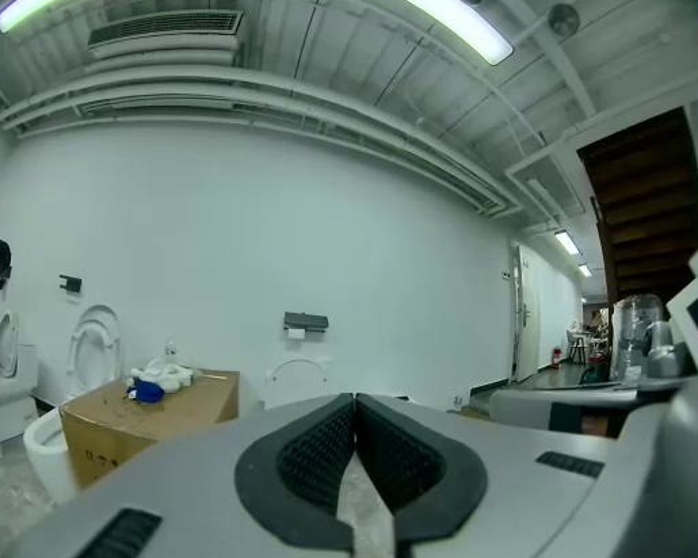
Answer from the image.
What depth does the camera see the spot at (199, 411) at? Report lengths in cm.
60.3 cm
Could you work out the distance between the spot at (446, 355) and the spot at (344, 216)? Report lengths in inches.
62.0 in
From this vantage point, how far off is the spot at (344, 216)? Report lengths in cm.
157.9 cm
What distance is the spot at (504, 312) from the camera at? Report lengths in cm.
226.6 cm
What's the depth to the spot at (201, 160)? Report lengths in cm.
122.5 cm
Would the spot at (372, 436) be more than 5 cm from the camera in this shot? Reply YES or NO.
YES
